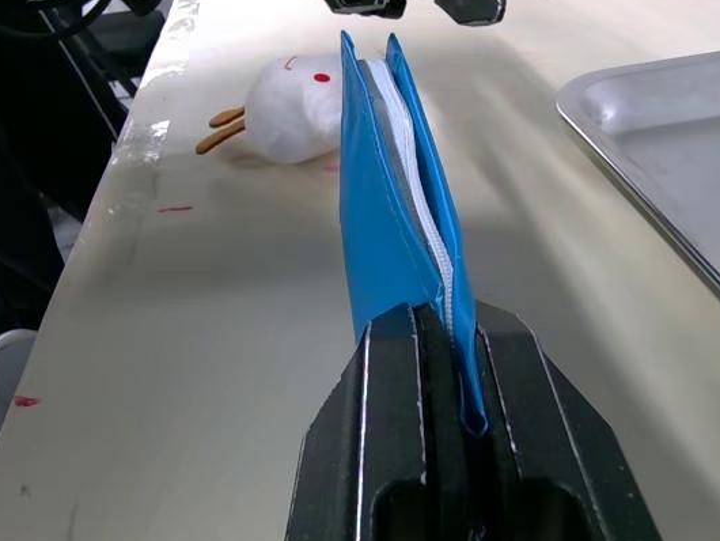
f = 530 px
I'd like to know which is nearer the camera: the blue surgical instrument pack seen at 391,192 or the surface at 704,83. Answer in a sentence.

It looks like the blue surgical instrument pack seen at 391,192 is nearer.

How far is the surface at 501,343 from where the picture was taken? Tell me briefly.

72 mm from the camera.

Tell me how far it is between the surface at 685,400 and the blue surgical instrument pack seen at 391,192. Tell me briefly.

About 113 mm, straight-line.

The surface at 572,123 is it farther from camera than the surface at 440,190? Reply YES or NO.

YES

